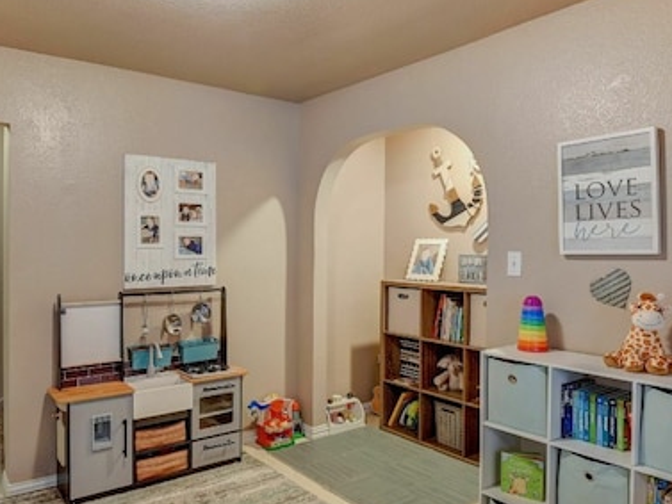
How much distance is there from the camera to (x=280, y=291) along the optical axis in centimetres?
397

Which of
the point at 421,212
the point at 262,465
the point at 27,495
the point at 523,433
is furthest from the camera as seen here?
the point at 421,212

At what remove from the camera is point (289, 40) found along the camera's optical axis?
2732 mm

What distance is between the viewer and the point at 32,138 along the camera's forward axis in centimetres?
289

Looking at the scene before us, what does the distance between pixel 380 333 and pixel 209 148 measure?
1.84 metres

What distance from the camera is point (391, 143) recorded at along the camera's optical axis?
4.51 metres

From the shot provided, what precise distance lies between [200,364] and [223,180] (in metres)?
1.20

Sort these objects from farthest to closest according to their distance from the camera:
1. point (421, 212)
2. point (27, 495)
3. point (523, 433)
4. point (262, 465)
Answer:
point (421, 212) > point (262, 465) > point (27, 495) > point (523, 433)

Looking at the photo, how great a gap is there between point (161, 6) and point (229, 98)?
4.44 ft

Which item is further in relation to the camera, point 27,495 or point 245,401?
point 245,401

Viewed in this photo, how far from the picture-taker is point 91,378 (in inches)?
121

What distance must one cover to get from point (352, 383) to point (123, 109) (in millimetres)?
2671

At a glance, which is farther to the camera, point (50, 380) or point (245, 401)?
point (245, 401)

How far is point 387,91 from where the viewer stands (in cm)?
330

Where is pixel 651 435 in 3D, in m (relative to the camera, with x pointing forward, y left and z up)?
(1.93, -1.03, -0.60)

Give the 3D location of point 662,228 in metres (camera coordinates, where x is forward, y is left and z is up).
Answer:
(2.18, -1.20, 0.09)

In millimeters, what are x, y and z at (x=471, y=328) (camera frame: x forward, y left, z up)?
(3676, -858, -492)

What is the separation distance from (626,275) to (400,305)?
193 centimetres

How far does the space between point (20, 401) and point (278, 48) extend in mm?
2345

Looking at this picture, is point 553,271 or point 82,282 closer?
point 553,271

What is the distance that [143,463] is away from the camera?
3021 millimetres

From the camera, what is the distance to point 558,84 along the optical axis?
248 cm

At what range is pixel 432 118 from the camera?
3.04 metres
